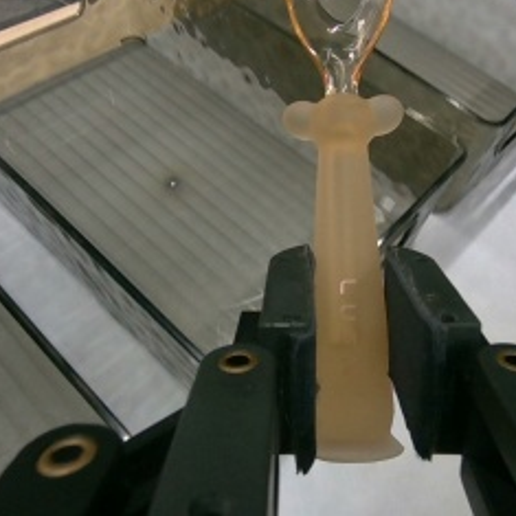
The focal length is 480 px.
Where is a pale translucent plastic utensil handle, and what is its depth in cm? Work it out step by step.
Pixel: (345, 119)
Opposite edges: (341, 459), (343, 95)
Span in pixels = √((343 - 341)² + (459 - 95)²) = 364 px
True span ≈ 6.7 cm
Depth = focal length × true span / span in pixels = 480 × 6.7 / 364 = 8.8 cm
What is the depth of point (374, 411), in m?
0.082
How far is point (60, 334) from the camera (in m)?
0.227
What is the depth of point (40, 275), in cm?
24.2
